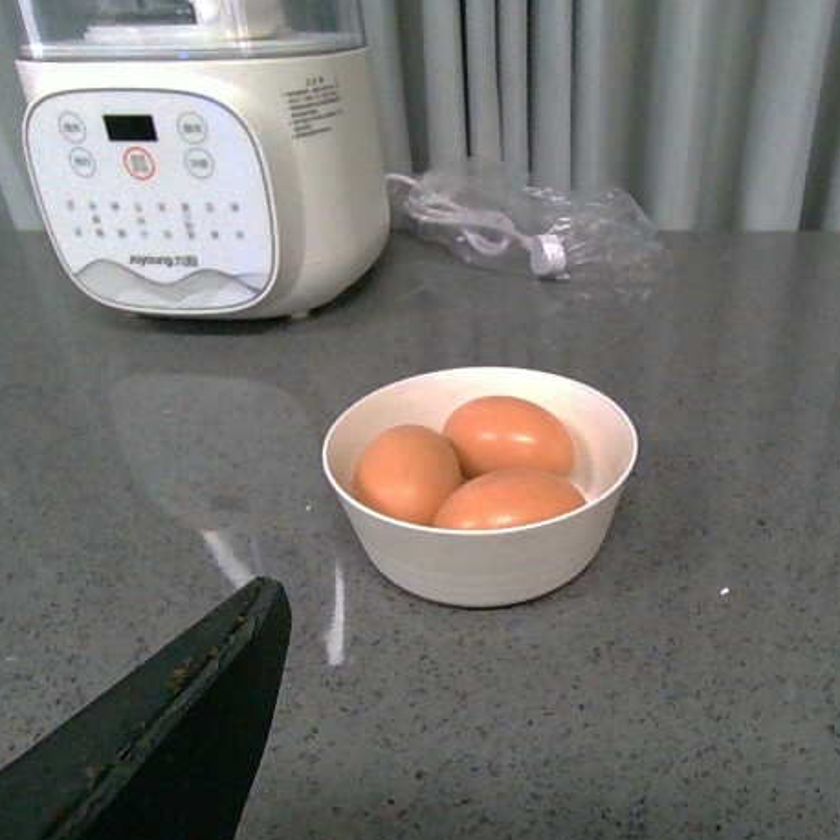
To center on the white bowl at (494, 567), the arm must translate left.
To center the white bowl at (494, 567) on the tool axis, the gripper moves 1.5 cm left and 8.7 cm down.
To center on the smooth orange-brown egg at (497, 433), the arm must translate left.
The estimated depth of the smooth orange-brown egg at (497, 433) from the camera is 29.3 cm.
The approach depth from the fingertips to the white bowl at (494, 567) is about 10.9 cm.
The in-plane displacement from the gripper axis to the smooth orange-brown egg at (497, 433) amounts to 1.5 cm left and 7.7 cm down.
